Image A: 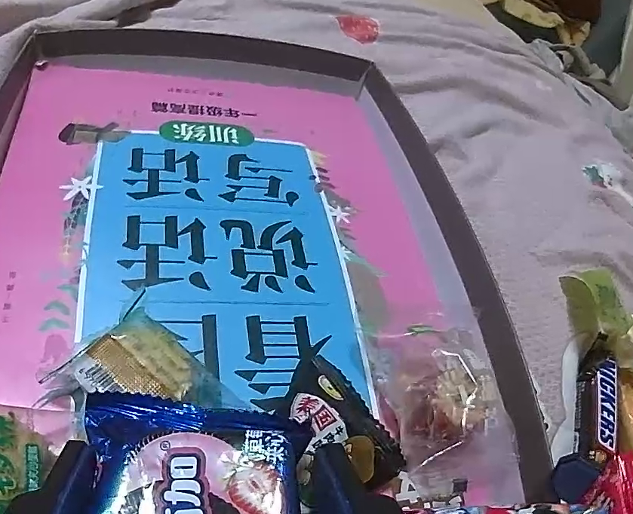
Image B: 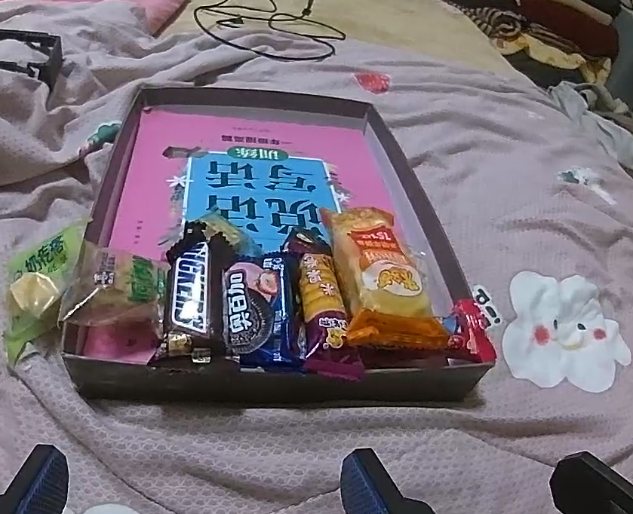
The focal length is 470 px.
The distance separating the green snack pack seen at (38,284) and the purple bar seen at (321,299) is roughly 15 cm.
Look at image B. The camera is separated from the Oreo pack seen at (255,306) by 22 cm.
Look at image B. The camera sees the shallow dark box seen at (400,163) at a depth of 39 cm.
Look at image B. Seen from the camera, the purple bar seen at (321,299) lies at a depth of 23 cm.
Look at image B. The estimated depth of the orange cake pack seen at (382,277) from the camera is 22 cm.
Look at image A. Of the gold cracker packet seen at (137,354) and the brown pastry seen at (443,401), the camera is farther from the brown pastry.
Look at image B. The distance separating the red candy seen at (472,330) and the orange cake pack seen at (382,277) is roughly 6 cm.
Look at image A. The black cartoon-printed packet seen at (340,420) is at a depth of 14 cm.
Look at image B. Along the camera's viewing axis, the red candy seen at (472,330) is 24 cm out.
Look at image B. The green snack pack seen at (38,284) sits 21 cm from the camera.
